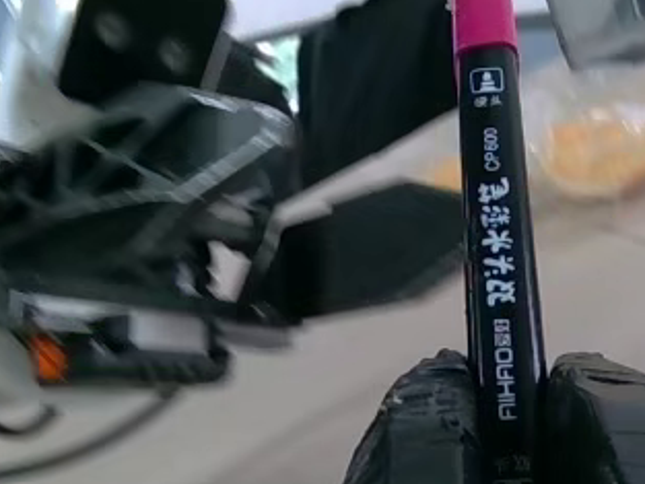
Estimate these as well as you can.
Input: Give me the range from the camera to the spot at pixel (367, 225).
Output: That's 7.5 in.
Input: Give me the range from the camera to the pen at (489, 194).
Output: That's 3.7 in.
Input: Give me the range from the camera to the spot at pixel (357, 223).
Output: That's 7.6 in.
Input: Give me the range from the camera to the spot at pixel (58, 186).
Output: That's 7.7 in.
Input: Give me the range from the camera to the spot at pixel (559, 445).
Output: That's 3.1 in.
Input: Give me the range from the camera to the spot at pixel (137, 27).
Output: That's 8.5 in.
